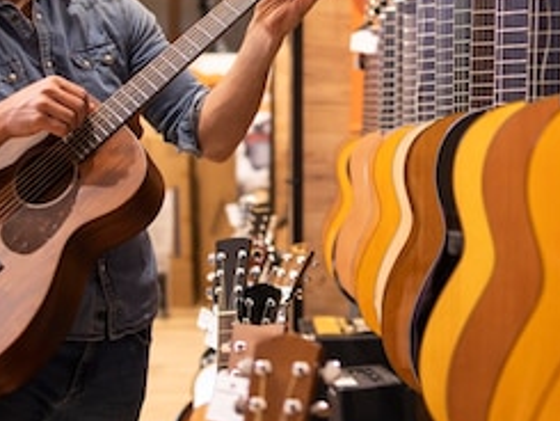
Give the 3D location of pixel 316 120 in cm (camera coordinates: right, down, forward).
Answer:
(16, -39, 593)

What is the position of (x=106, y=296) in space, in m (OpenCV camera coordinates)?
(-0.31, 0.15, 2.56)

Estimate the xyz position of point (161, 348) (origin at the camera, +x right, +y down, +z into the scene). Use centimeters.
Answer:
(-87, 101, 1040)

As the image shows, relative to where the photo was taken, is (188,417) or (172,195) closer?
(188,417)

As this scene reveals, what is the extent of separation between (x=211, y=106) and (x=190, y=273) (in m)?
10.5

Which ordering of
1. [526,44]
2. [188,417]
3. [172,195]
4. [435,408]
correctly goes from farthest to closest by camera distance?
[172,195]
[188,417]
[526,44]
[435,408]

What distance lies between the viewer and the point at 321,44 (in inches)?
234

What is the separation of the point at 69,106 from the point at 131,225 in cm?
27

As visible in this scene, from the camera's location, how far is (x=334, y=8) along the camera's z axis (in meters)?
6.11

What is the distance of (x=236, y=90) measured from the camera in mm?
2575

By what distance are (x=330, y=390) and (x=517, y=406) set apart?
2038 mm

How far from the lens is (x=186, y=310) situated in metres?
13.1

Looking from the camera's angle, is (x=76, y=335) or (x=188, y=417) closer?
(x=76, y=335)

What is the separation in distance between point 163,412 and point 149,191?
5.53 meters

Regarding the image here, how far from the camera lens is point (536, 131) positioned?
160 centimetres

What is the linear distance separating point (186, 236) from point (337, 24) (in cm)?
713

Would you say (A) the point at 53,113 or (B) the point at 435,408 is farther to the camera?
(A) the point at 53,113

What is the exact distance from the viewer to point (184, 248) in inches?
514

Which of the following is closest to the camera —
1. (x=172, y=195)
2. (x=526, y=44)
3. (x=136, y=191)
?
(x=526, y=44)

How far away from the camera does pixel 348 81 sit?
5.98m

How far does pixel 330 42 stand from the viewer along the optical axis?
19.6ft

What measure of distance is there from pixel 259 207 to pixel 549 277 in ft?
17.1

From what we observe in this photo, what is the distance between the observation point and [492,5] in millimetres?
2325
